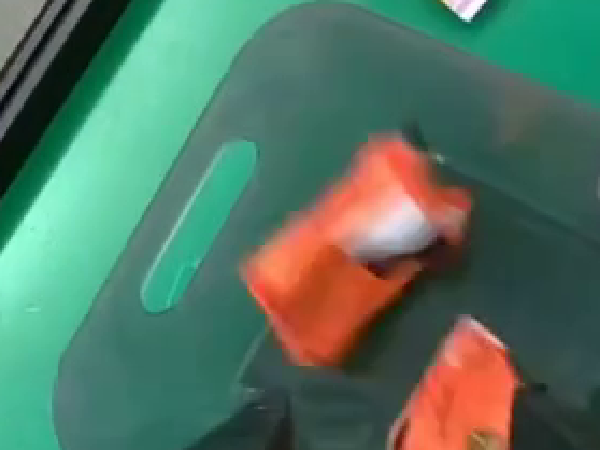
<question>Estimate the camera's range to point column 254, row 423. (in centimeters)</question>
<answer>That's 9.1 cm.</answer>
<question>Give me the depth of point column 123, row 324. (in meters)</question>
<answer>Approximately 0.203 m.</answer>
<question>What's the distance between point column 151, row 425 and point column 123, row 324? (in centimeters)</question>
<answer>Roughly 3.3 cm in a straight line.</answer>
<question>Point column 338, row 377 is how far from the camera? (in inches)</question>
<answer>9.4 in from the camera.</answer>
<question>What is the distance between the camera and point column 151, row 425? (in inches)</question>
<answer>I'd estimate 8.3 in.</answer>
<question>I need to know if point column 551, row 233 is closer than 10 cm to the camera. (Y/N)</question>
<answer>N</answer>
